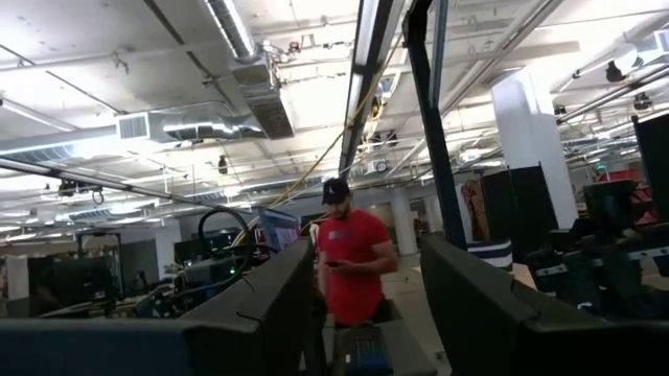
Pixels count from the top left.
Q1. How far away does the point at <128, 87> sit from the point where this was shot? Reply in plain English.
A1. The camera is separated from the point at <128, 87> by 3.47m.

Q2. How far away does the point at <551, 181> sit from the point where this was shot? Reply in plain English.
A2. The camera is separated from the point at <551, 181> by 4.30m.

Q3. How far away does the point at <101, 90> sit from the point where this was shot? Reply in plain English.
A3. The camera is separated from the point at <101, 90> by 3.41m.

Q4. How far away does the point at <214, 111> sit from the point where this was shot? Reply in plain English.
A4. The camera is separated from the point at <214, 111> by 4.18m.

